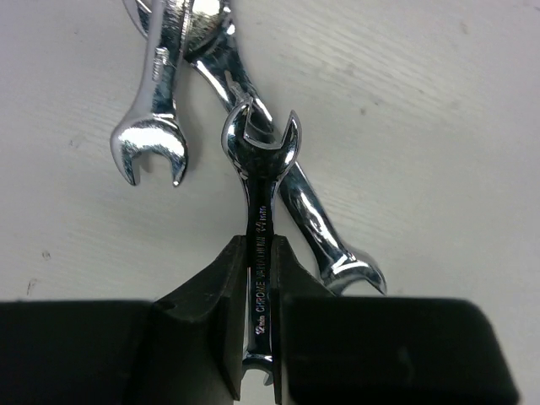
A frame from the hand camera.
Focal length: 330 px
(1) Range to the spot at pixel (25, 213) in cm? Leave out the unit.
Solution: 14.7
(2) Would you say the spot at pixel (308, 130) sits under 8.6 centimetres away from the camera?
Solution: no
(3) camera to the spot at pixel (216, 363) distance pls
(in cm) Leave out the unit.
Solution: 6.8
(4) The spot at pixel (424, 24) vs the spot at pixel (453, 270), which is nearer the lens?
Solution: spot at pixel (424, 24)
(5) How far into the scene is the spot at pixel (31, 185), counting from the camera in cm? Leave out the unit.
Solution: 14.3
